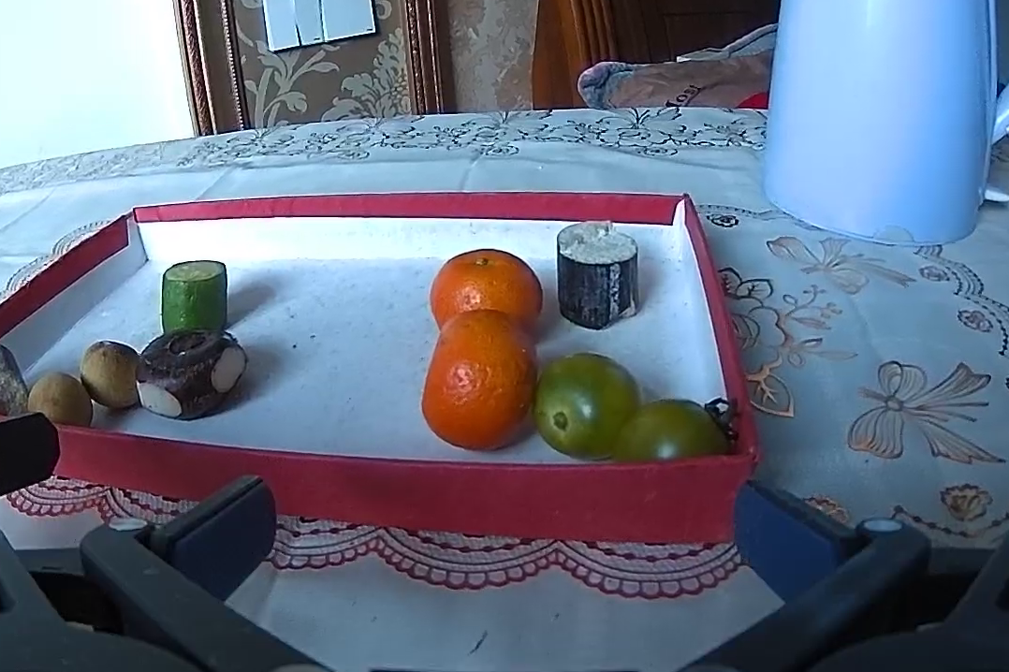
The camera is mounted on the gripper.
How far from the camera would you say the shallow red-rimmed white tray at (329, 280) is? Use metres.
0.342 metres

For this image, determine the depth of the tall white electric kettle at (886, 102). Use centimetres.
33.4 centimetres

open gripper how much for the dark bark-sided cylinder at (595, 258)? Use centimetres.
3.3 centimetres

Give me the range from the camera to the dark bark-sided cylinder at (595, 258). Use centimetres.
27.7 centimetres

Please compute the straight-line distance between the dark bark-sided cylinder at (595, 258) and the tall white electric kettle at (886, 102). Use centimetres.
20.8 centimetres

